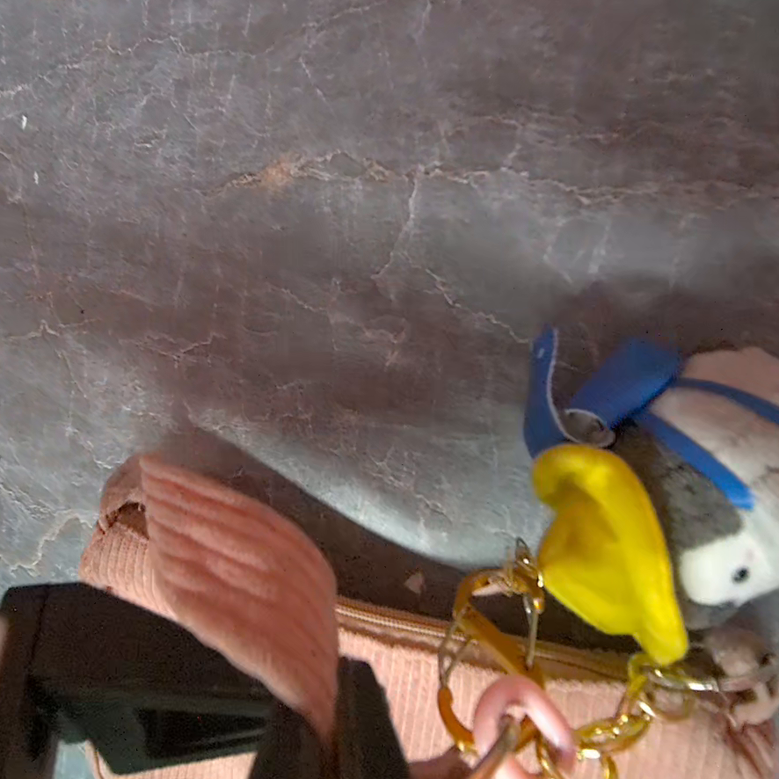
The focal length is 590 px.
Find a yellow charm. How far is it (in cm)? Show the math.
Pixel: (604, 560)
Edge pixels: (574, 444), (621, 633)
Span in pixels = sqrt((621 - 574)**2 + (633 - 444)**2) = 195 px
Actual span ~ 4.8 cm
Depth = focal length * actual span / span in pixels = 590 * 4.8 / 195 = 14.5 cm
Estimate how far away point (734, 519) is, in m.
0.142
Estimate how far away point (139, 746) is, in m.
0.147
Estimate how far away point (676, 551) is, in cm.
14.7
